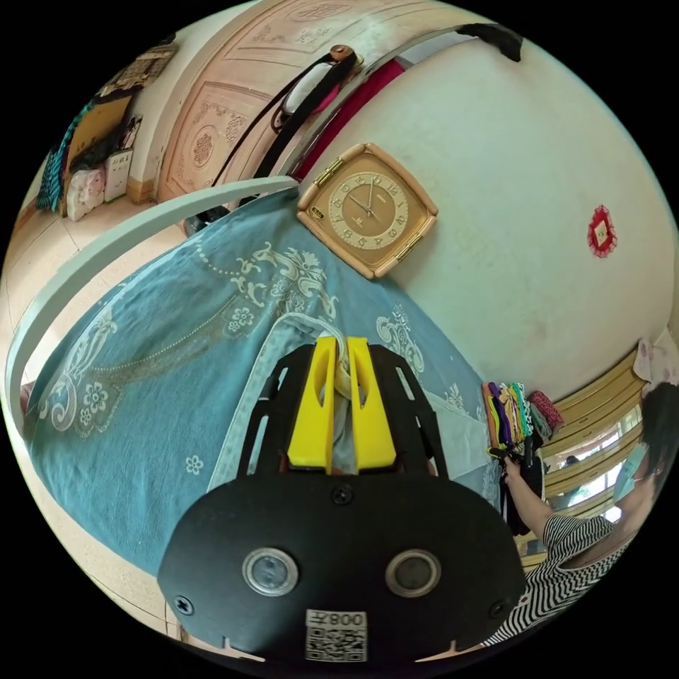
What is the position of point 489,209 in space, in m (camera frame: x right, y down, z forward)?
(0.657, -0.602, 0.602)

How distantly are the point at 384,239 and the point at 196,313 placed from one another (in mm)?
733

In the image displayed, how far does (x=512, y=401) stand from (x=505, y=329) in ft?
1.726

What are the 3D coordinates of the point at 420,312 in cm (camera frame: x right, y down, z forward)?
(42.9, -17.9, 102.0)

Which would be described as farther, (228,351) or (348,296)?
(348,296)

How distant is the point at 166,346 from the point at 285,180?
65.4 centimetres

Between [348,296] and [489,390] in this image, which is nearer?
[348,296]

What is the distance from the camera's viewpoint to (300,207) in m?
0.641

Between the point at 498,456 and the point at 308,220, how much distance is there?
162.2 centimetres

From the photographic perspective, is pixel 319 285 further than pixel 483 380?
No

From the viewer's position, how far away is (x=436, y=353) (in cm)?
92.8

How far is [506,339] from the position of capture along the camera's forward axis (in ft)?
3.478

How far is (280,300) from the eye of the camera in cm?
45.5

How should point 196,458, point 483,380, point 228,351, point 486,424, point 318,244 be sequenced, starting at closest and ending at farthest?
point 196,458 → point 228,351 → point 318,244 → point 486,424 → point 483,380

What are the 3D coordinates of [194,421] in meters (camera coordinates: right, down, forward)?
(-0.228, 0.118, 0.243)

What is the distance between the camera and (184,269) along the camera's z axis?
324 mm

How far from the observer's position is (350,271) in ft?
2.464

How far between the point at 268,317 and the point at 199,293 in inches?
6.12

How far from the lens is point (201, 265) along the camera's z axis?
0.353 meters

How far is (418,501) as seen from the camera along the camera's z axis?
0.045 m

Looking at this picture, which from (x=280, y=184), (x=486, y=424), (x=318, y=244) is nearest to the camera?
(x=280, y=184)

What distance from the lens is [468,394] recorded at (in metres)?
1.037

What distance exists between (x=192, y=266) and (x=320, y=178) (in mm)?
569
